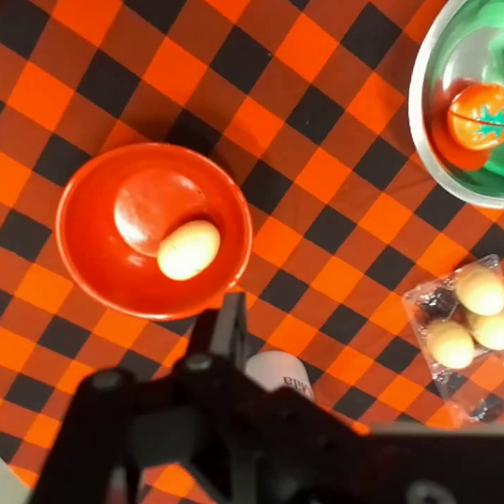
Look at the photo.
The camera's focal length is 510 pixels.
**Question:** Right or left: which way would the metal bowl at (419, 133) need to move to be horizontally centred in the frame?
**Answer:** left

**Question:** Determine whether the pale tan egg is down or up from the metal bowl at (419, 133) in the image.
**Answer:** down

**Question:** Move the red bowl at (99, 238), not the camera: which way, horizontally, gets it centred in the image?
**Answer:** right

**Question:** To reach the pale tan egg, which vertical direction in the picture must the white mug travel?
**Answer:** up

**Question:** The white mug remains still. In the picture, must the red bowl at (99, 238) travel down or up to get to it?
**Answer:** down

**Question:** Find the white mug in the image. Is the metal bowl at (419, 133) to the right or left of it?
**Answer:** right

